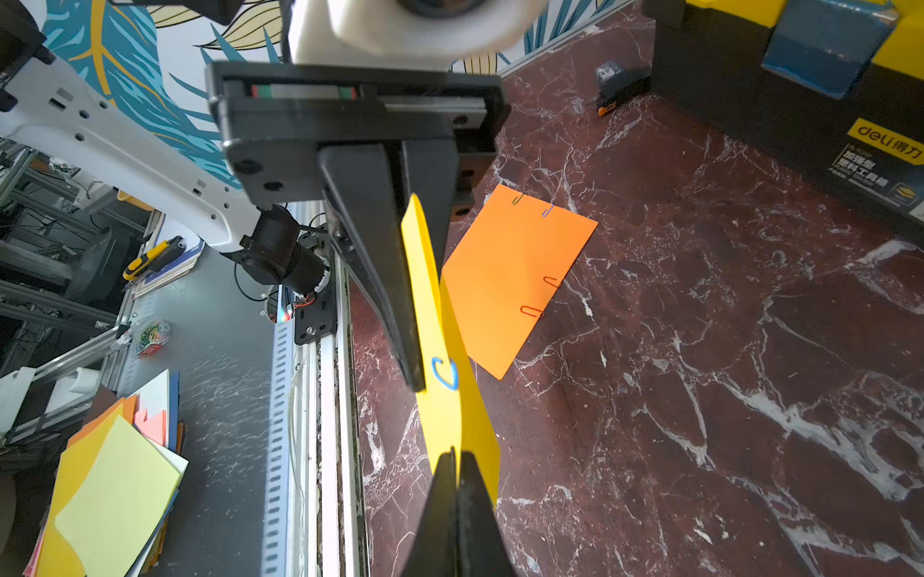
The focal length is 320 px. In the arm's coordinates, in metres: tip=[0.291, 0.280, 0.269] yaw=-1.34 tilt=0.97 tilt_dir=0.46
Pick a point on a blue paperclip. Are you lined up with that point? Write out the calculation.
Blue paperclip: pixel (445, 371)
Where the gripper would land if lowered straight down: (539, 463)
Error right in the picture ≈ 0.000 m
Error up in the picture ≈ 0.025 m
Picture right, in the arm's axes = (cos(yaw), sin(yaw)) = (cos(-1.34), sin(-1.34)) = (0.229, -0.973)
Picture up, in the arm's axes = (-sin(yaw), cos(yaw)) = (0.973, 0.229)
Move = error right * picture right + error up * picture up = 0.000 * (0.229, -0.973) + 0.025 * (0.973, 0.229) = (0.024, 0.006) m
Goal = tip + move = (0.291, 0.280) + (0.024, 0.006) = (0.315, 0.286) m
Length of the move = sqrt(0.024^2 + 0.006^2) = 0.025 m
Lined up (within 0.02 m)? 0.025 >= 0.02, so no
